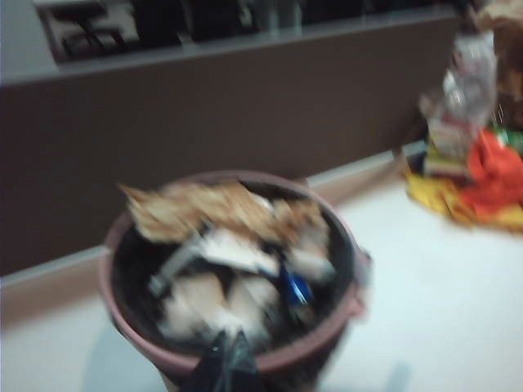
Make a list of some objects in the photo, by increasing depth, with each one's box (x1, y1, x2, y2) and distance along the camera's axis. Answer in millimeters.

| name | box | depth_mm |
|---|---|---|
| pink trash bin | [99, 171, 369, 391] | 288 |
| blue wrapper | [282, 269, 312, 309] | 358 |
| crumpled brown paper | [121, 182, 328, 243] | 398 |
| red cloth | [460, 131, 523, 216] | 786 |
| yellow cloth | [406, 173, 523, 233] | 827 |
| clear plastic bag | [427, 33, 496, 159] | 848 |

